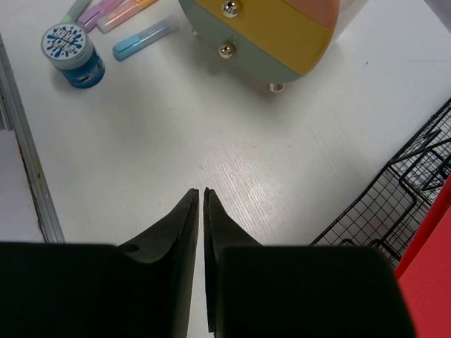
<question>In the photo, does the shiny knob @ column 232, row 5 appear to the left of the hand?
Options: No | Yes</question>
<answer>No</answer>
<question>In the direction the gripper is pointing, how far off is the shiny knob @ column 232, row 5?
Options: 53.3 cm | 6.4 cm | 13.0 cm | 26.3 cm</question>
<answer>26.3 cm</answer>
